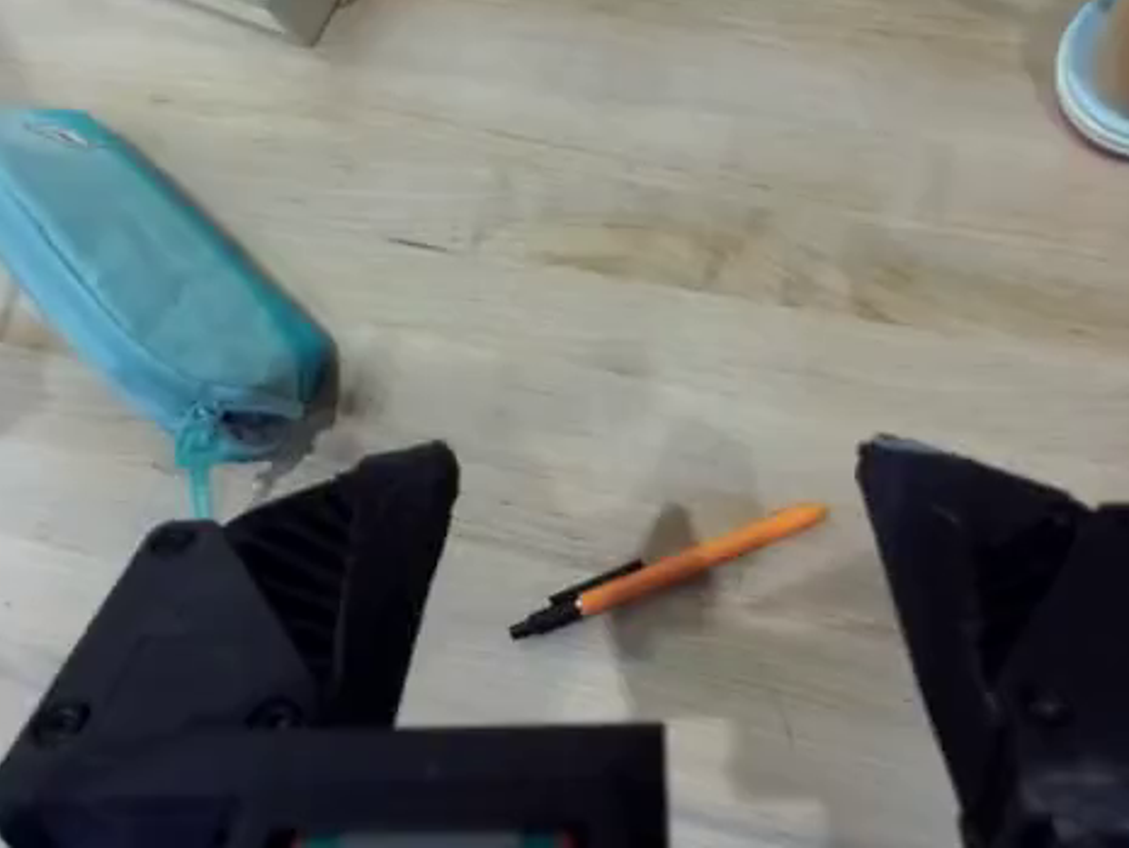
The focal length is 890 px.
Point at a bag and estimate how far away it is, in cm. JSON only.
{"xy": [168, 312], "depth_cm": 36.4}
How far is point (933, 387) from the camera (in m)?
0.389
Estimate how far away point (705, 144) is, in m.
0.429
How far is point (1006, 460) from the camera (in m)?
0.379
